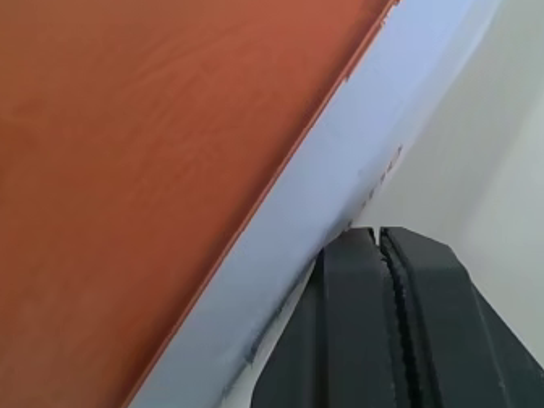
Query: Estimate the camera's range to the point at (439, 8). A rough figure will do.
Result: 0.09 meters
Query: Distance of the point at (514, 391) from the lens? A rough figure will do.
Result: 0.06 meters
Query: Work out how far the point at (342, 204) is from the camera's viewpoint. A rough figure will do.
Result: 0.09 meters
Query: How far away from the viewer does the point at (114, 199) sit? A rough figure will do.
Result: 0.09 meters
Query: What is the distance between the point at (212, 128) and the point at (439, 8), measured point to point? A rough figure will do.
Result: 0.04 meters
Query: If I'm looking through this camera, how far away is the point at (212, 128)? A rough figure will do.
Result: 0.09 meters
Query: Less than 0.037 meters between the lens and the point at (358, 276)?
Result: no
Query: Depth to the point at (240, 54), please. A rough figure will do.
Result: 0.09 meters
